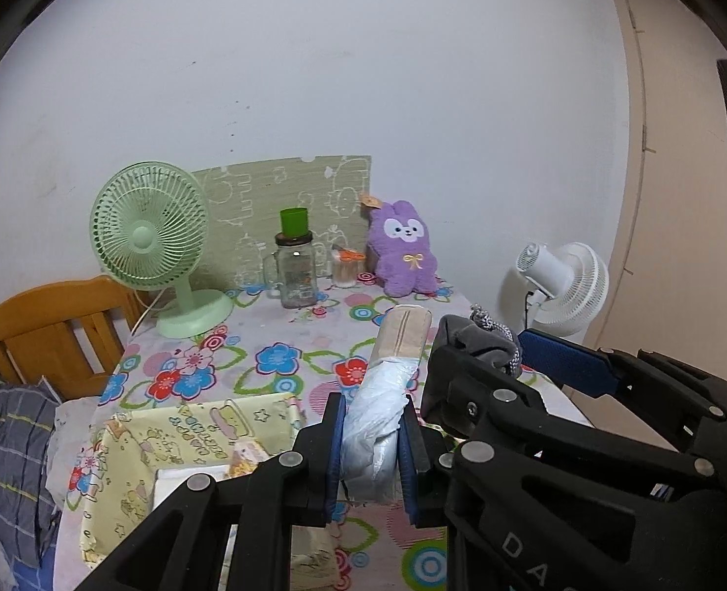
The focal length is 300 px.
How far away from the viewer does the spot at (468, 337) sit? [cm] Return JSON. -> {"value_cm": 11.6}
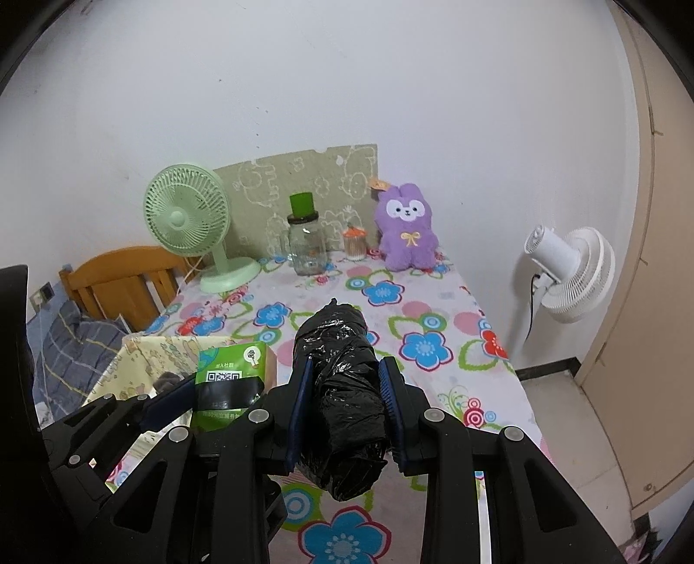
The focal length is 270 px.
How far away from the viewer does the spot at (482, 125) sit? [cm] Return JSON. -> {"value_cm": 52.6}
